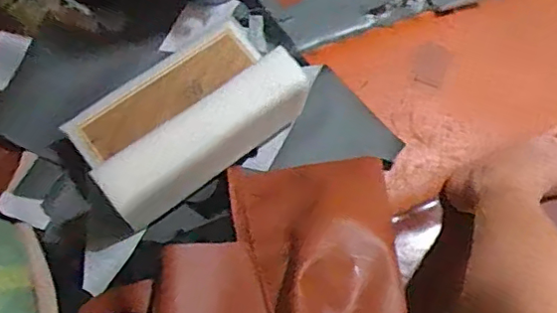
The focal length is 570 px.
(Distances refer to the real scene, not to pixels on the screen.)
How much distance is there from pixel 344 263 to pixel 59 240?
1.260 ft

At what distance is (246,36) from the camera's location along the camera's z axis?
2.804 ft

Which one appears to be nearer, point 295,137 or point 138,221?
point 138,221

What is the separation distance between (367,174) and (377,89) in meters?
0.145

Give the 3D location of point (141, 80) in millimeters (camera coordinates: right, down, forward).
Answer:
(-186, -103, 774)

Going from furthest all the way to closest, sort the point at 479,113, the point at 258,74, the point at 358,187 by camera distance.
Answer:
1. the point at 479,113
2. the point at 358,187
3. the point at 258,74

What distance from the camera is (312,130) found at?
0.853m

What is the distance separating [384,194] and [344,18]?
301mm

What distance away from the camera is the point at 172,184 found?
2.396 ft

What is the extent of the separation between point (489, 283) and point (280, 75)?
0.352 m

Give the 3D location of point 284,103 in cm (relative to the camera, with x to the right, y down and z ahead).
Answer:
(0.9, -7.1, 76.7)

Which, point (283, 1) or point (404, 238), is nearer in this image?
point (404, 238)

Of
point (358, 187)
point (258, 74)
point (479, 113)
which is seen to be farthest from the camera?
point (479, 113)

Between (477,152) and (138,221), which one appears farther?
(477,152)

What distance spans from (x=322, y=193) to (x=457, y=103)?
0.880 ft

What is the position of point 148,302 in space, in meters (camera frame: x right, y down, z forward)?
(-0.157, 0.177, 0.692)

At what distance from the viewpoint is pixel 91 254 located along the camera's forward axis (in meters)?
0.715

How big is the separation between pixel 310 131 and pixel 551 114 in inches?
15.04

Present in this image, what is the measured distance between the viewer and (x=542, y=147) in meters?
0.788

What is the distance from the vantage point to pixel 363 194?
2.596 feet

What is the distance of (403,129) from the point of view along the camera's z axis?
848mm

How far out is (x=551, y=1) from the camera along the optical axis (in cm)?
92.8

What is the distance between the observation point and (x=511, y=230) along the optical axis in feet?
1.920
